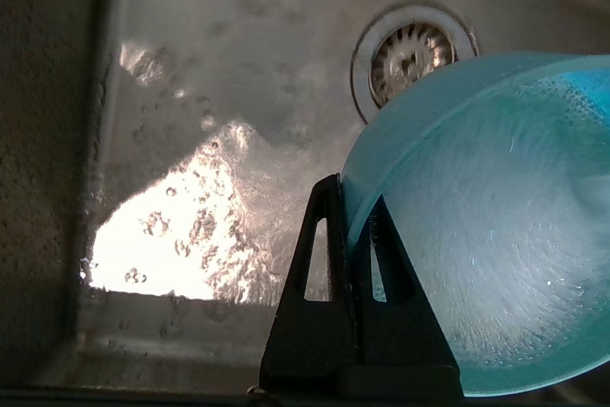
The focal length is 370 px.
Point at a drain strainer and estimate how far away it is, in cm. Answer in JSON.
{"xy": [414, 40], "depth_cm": 29.7}
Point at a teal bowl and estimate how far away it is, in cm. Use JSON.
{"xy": [523, 119], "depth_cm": 13.1}
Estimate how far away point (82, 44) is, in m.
0.227
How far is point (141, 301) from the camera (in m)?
0.288
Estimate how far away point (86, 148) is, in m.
0.252
